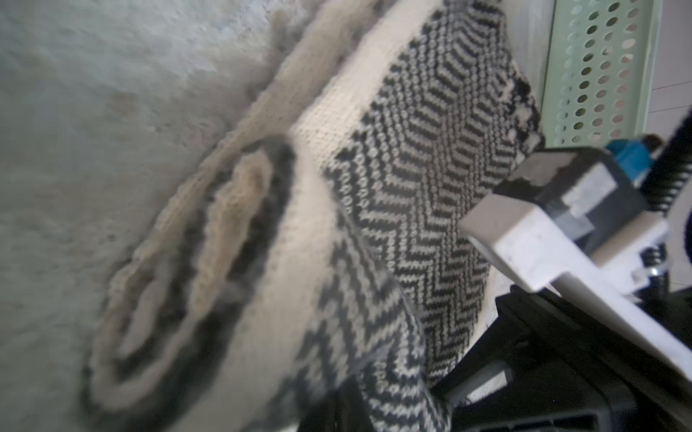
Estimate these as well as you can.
Question: How much distance separates the camera from the surface at (80, 346) in cm?
Answer: 6.8 cm

Question: What's the distance to the surface at (211, 184) from the camera position in cm?
Answer: 7.9 cm

Question: What's the depth to the surface at (489, 53) in cm?
Answer: 15.6 cm

Question: What distance separates the surface at (147, 53) from the camera in cm?
Answer: 7.1 cm

Question: Estimate the camera's range to the surface at (264, 41). (in cm)
Answer: 9.0 cm

Question: Is the surface at (238, 63) more than 4 cm from where the picture was taken?
Answer: Yep

Question: For the log: distance between the surface at (211, 184) and the surface at (238, 63) in cm?
Answer: 4.2 cm

